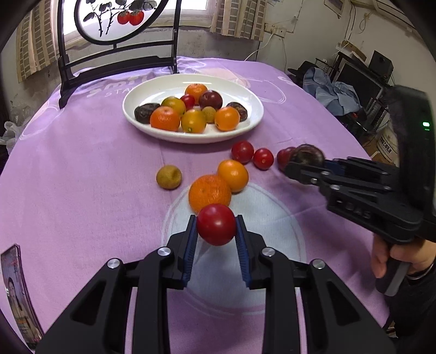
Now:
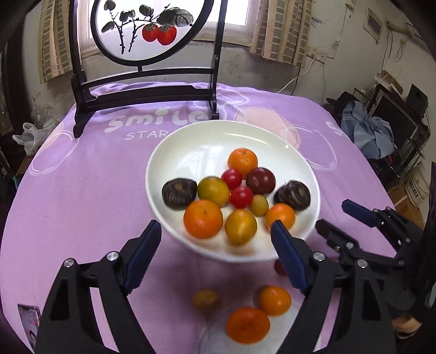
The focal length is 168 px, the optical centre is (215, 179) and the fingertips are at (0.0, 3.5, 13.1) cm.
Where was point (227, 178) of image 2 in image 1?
[183, 99]
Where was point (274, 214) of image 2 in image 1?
[220, 113]
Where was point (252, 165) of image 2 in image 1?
[202, 91]
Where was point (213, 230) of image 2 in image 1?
[172, 124]
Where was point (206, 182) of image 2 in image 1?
[166, 100]
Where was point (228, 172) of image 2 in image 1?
[184, 96]
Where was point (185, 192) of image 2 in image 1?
[151, 109]
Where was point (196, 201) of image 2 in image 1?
[159, 108]
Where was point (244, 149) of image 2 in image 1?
[196, 83]
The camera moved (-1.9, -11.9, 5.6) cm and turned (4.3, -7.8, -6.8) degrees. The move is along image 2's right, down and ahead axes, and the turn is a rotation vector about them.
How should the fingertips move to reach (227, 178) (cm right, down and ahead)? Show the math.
In image 1: (183, 99)
Lens distortion: too large to triangulate
Depth ~ 22.0 cm
Right of the camera = (x - centre x) * depth / focal length = (227 - 215) * 22.0 / 168 = 1.6 cm
Down from the camera = (y - centre y) * depth / focal length = (178 - 179) * 22.0 / 168 = -0.1 cm
Offset = (right, down, depth) - fingertips = (1.6, -0.1, 22.0) - (0.0, 3.5, 13.1) = (1.6, -3.6, 8.9) cm
Between the fingers? no
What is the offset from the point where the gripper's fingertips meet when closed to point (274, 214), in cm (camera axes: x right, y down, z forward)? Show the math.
In image 1: (220, 113)
Lens distortion: too large to triangulate
Depth ~ 18.4 cm
Right of the camera ~ 6.8 cm
Down from the camera ~ 4.1 cm
Offset = (right, down, depth) - fingertips = (6.8, 4.1, 18.4) - (0.0, 3.5, 13.1) = (6.8, 0.6, 5.3) cm
Between the fingers? no
